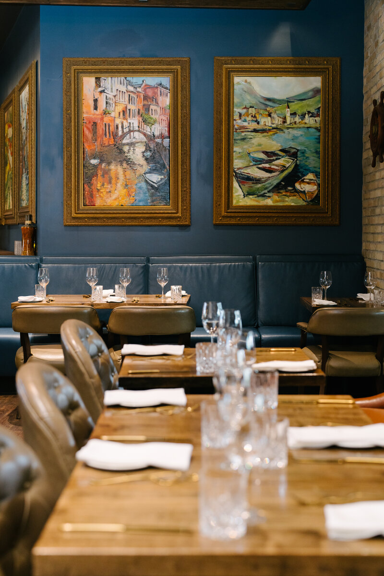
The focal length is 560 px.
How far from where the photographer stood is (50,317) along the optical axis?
11.3 feet

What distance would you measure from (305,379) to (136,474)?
108 centimetres

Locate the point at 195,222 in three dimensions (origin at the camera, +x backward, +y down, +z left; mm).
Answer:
(-5453, -645, -35)

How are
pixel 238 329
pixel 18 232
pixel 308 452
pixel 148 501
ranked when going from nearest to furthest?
pixel 148 501 → pixel 308 452 → pixel 238 329 → pixel 18 232

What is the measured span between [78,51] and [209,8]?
4.29 feet

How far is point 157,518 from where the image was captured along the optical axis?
104 centimetres

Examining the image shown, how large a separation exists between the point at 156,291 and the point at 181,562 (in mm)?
4311

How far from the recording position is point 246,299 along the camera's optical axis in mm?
5191

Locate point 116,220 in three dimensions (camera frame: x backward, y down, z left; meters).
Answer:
(-5.43, -0.66, 0.73)

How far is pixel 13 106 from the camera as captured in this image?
6.39 metres

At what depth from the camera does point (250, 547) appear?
94 centimetres

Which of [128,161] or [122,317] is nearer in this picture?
[122,317]

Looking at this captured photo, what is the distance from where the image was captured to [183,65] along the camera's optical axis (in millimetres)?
5328

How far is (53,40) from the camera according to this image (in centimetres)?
533

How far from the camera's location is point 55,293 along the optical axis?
5.16 meters

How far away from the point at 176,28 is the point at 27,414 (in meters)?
4.81

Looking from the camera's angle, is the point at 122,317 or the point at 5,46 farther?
the point at 5,46

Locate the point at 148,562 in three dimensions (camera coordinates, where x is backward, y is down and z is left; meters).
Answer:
(-0.92, 0.45, 0.07)

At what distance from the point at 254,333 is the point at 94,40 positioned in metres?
3.17

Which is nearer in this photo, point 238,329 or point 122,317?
point 238,329

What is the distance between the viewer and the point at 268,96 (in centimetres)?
534

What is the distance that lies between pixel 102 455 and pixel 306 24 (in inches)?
202

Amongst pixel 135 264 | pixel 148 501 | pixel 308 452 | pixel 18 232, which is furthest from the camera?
pixel 18 232
